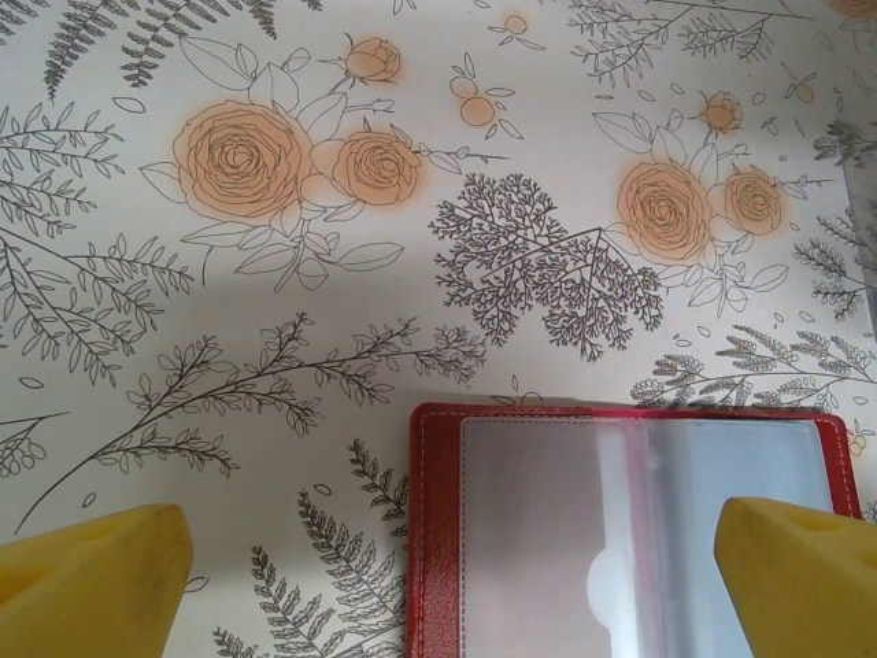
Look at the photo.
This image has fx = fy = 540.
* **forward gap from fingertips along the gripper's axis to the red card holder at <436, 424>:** 54 millimeters
